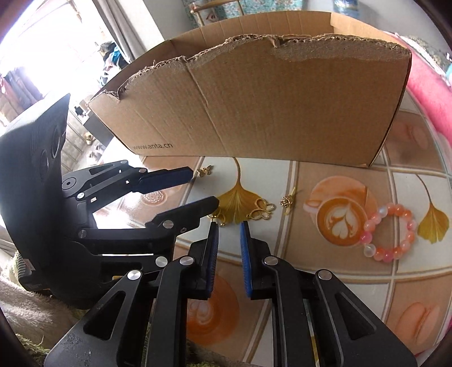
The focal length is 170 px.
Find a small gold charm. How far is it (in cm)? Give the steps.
Position in the image: (262, 209)
Edge pixels: (256, 220), (266, 201)
Apparent size = √((266 − 256)² + (220 − 201)²) = 21 px
True size ≈ 1.8 cm
Distance = focal length × true size ÷ apparent size = 170 × 1.8 ÷ 21 = 14.6 cm
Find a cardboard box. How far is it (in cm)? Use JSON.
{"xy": [322, 98], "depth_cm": 9.1}
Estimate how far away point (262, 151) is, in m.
0.160
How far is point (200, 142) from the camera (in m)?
0.173
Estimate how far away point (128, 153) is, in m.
0.260
